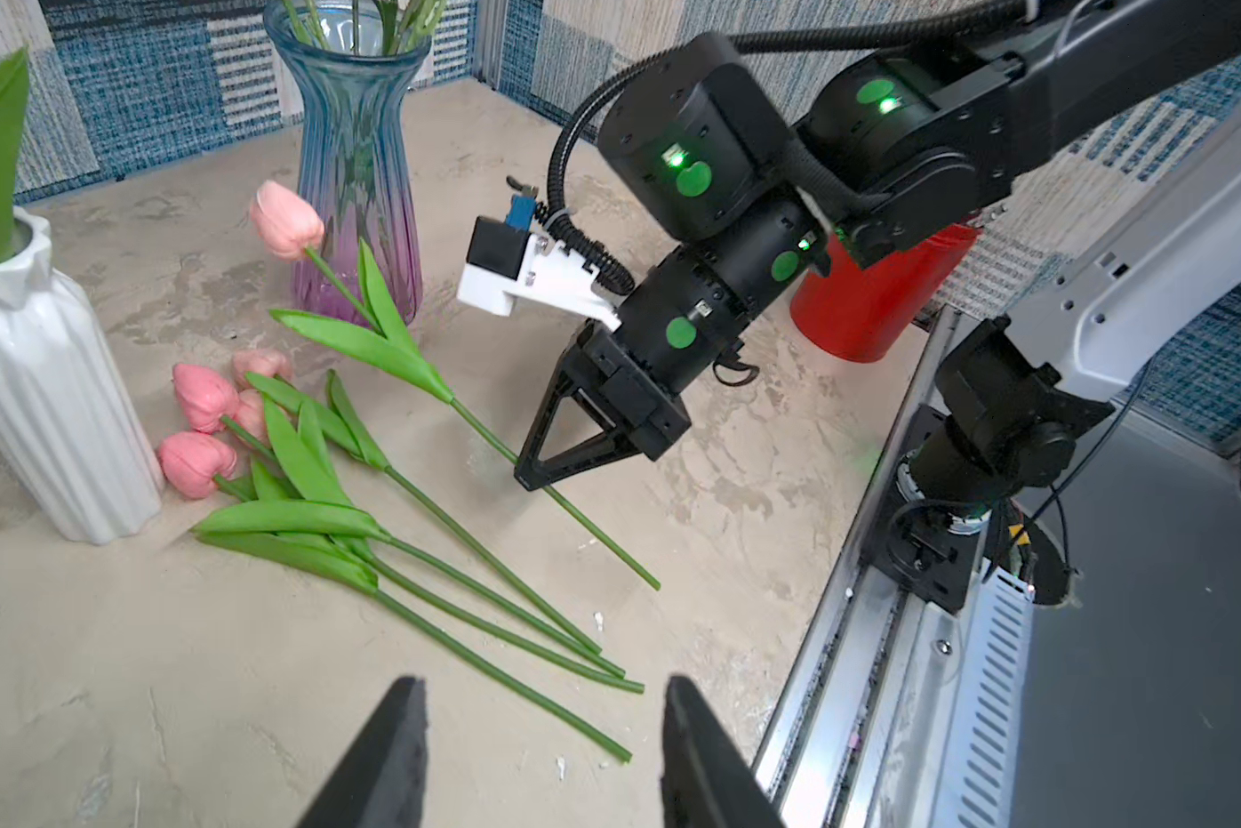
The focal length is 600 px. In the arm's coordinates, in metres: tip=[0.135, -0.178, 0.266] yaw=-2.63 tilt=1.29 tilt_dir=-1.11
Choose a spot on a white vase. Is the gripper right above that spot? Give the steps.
White vase: at (17, 334)
Spot straight below the gripper: below the picture
Error right in the picture: about -0.211 m
Error up in the picture: about 0.160 m
Picture right, in the arm's axes = (cos(yaw), sin(yaw)) = (cos(-2.63), sin(-2.63)) = (-0.872, -0.490)
Picture up, in the arm's axes = (-sin(yaw), cos(yaw)) = (0.490, -0.872)
Move = error right * picture right + error up * picture up = -0.211 * (-0.872, -0.490) + 0.160 * (0.490, -0.872) = (0.262, -0.036) m
Goal = tip + move = (0.135, -0.178) + (0.262, -0.036) = (0.397, -0.214) m
Length of the move = sqrt(0.262^2 + (-0.036)^2) = 0.264 m
Lined up (within 0.02 m)? 0.264 >= 0.02, so no
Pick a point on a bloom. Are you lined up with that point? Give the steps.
Bloom: at (195, 457)
Spot straight below the gripper: below the picture
Error right in the picture: about -0.181 m
Error up in the picture: about 0.197 m
Picture right, in the arm's axes = (cos(yaw), sin(yaw)) = (cos(-2.63), sin(-2.63)) = (-0.872, -0.490)
Picture up, in the arm's axes = (-sin(yaw), cos(yaw)) = (0.490, -0.872)
Move = error right * picture right + error up * picture up = -0.181 * (-0.872, -0.490) + 0.197 * (0.490, -0.872) = (0.254, -0.083) m
Goal = tip + move = (0.135, -0.178) + (0.254, -0.083) = (0.389, -0.261) m
Length of the move = sqrt(0.254^2 + (-0.083)^2) = 0.267 m
Lined up (within 0.02 m)? 0.267 >= 0.02, so no
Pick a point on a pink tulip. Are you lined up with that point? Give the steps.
Pink tulip: at (206, 394)
Spot straight below the gripper: below the picture
Error right in the picture: about -0.181 m
Error up in the picture: about 0.227 m
Picture right, in the arm's axes = (cos(yaw), sin(yaw)) = (cos(-2.63), sin(-2.63)) = (-0.872, -0.490)
Picture up, in the arm's axes = (-sin(yaw), cos(yaw)) = (0.490, -0.872)
Move = error right * picture right + error up * picture up = -0.181 * (-0.872, -0.490) + 0.227 * (0.490, -0.872) = (0.269, -0.109) m
Goal = tip + move = (0.135, -0.178) + (0.269, -0.109) = (0.404, -0.287) m
Length of the move = sqrt(0.269^2 + (-0.109)^2) = 0.290 m
Lined up (within 0.02 m)? 0.290 >= 0.02, so no
